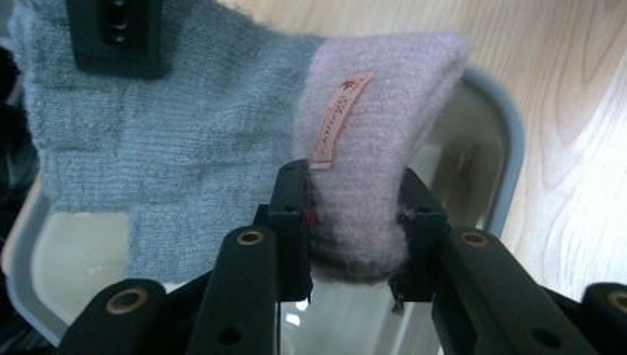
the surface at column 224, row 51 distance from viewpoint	121 mm.
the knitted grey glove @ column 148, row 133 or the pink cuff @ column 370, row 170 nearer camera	The pink cuff.
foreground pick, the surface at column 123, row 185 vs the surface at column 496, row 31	The surface at column 123, row 185.
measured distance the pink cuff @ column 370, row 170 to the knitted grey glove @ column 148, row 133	76 mm.
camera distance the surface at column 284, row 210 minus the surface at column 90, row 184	-32 mm.
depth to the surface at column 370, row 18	250 mm.
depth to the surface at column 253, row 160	130 mm.
